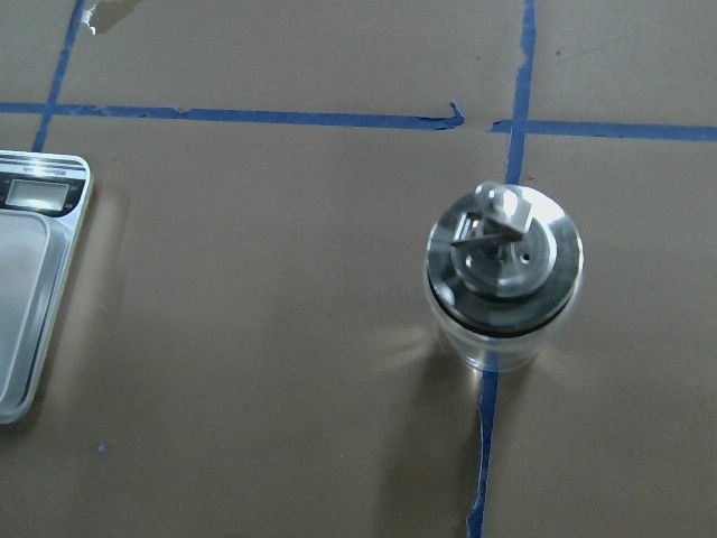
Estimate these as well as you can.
As seen in the photo, which lies farther from the camera: the spot at [252, 198] or the spot at [638, 448]?
[a] the spot at [252, 198]
[b] the spot at [638, 448]
[a]

Depth estimate for the spot at [322, 510], please.
[a] 217 mm
[b] 326 mm
[b]

I need the actual distance from the spot at [364, 364] to the spot at [322, 510], not the on-screen one.
[a] 94 mm
[b] 60 mm
[c] 149 mm
[d] 235 mm
[a]

Is distance camera to the spot at [627, 177] smaller than 820 mm?
[a] Yes
[b] No
[a]

How much is the distance from the spot at [278, 402] to the spot at [561, 197]?
[a] 153 mm
[b] 232 mm
[b]

